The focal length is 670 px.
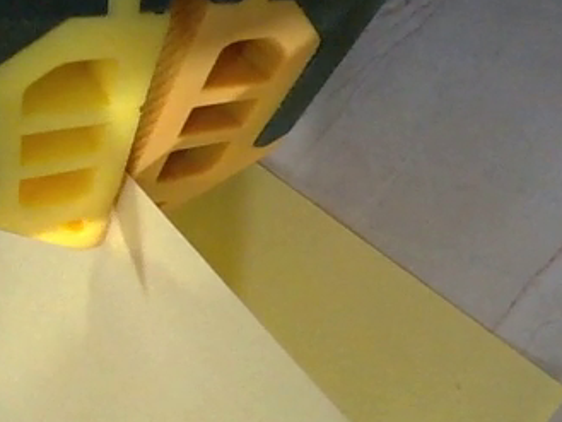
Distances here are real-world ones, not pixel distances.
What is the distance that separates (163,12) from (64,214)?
1.55 inches

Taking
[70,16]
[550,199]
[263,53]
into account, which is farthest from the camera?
[550,199]

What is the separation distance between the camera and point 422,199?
121 mm

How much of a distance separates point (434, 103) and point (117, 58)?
0.223 ft

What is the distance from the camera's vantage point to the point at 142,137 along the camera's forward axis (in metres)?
0.092

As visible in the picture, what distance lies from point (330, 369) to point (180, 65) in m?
0.067

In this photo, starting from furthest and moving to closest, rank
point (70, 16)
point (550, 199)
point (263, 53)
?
point (550, 199) → point (263, 53) → point (70, 16)

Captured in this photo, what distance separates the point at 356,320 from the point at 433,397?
19 millimetres

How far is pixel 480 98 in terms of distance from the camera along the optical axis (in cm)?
11.9

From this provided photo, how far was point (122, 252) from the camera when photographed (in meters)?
0.114

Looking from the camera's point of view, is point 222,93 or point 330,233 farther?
point 330,233

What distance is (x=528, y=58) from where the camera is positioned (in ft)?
0.381

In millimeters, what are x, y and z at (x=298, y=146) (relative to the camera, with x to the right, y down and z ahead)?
(3, -13, 135)

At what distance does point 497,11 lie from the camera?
120mm

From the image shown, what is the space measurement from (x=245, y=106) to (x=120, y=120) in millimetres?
21

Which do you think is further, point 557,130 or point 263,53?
point 557,130

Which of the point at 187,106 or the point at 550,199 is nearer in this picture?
the point at 187,106

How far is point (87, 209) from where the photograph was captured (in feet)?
0.325

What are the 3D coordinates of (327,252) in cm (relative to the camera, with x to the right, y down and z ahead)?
(0.9, 0.8, 12.8)

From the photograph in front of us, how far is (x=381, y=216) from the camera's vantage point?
0.124m

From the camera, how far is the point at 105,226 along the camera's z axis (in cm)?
11.1

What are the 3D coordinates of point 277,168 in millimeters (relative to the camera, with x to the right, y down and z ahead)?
(-1, -9, 136)

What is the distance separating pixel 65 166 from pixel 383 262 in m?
0.061
